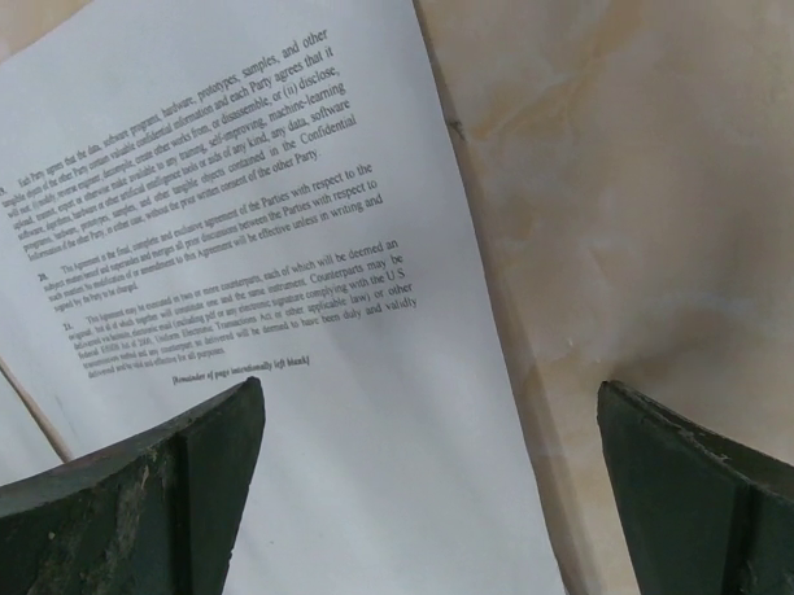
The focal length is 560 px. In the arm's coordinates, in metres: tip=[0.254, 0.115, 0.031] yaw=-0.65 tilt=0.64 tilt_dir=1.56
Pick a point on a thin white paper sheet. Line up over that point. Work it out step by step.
Thin white paper sheet: pixel (199, 161)
Spot straight below the gripper: (459, 361)
Error right in the image: about -0.088 m
Error up in the image: about 0.053 m
Image right, in the arm's axes = (cos(yaw), sin(yaw)) = (cos(-0.65), sin(-0.65)) = (0.796, -0.605)
Image up, in the arm's axes = (-sin(yaw), cos(yaw)) = (0.605, 0.796)
Move = error right * image right + error up * image up = -0.088 * (0.796, -0.605) + 0.053 * (0.605, 0.796) = (-0.038, 0.095) m
New position = tip + move = (0.254, 0.115) + (-0.038, 0.095) = (0.216, 0.210) m
Distance to move = sqrt((-0.038)^2 + 0.095^2) = 0.102 m
Lined up before the move (within 0.02 m)? 0.102 >= 0.02, so no
